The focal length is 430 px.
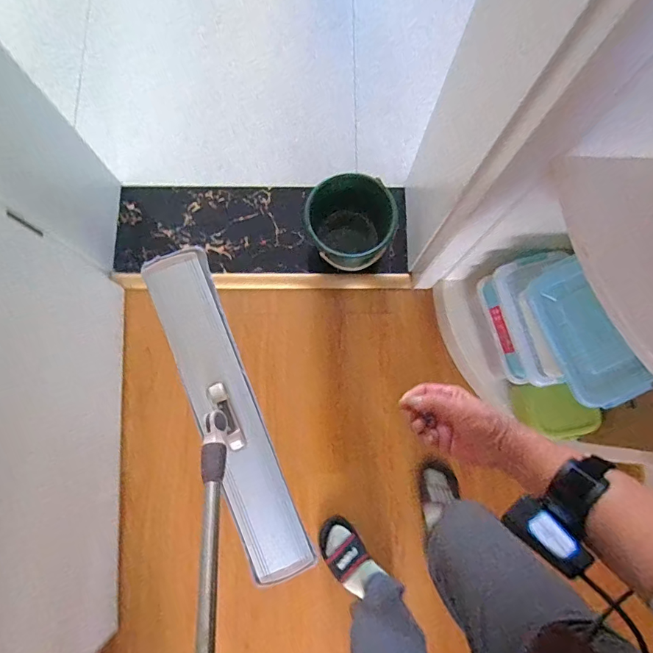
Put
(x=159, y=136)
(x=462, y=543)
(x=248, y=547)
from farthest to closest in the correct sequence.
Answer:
(x=159, y=136) → (x=248, y=547) → (x=462, y=543)

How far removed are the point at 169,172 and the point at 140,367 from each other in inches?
21.74

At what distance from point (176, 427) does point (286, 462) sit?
0.995ft

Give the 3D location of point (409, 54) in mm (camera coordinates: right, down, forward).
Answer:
(240, -791, 1237)

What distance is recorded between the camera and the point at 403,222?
1176mm

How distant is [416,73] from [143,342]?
1065 millimetres

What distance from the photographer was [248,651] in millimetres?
981

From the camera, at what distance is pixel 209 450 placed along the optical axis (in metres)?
0.576

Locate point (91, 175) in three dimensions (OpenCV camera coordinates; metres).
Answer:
(-0.553, -0.355, 1.002)

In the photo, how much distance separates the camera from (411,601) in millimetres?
964

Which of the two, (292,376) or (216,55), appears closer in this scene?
(292,376)

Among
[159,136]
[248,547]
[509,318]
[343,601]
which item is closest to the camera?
[248,547]

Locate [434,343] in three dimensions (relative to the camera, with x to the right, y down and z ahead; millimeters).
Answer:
(283, 45, 1112)

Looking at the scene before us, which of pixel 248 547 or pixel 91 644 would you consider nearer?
pixel 248 547

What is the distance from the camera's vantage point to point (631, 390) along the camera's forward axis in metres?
0.706

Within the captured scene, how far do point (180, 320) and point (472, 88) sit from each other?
612 millimetres

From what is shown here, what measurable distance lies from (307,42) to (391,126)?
366 millimetres

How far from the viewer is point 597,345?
72.0cm

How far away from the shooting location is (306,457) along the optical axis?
3.456 feet

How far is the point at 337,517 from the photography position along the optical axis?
40.06 inches

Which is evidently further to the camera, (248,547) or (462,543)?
(248,547)

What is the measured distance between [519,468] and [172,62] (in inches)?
54.45

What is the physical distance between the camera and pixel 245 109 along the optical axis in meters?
1.241
